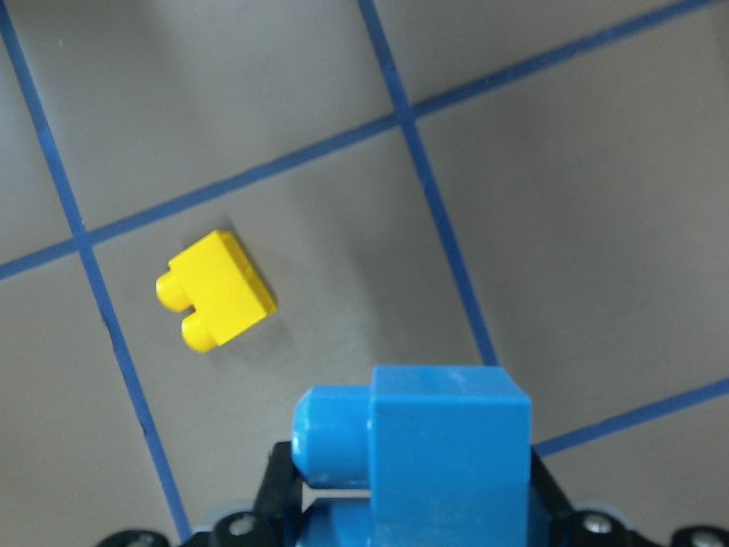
> Checking: how far is the point at <182, 326> from my camera right now?
about 13.5 inches
> depth of the point at <237, 269>
about 13.1 inches
> From the camera, how far is the point at <158, 239>?
about 14.3 inches
> Estimate depth: the point at <137, 59>.
about 14.2 inches
> Please verify whether the lens is less than 7 inches from the point at <386, 140>.
no
> What depth does the camera see the point at <125, 519> at?
about 14.6 inches
> From the camera, how far is the point at <206, 495>?
about 14.5 inches
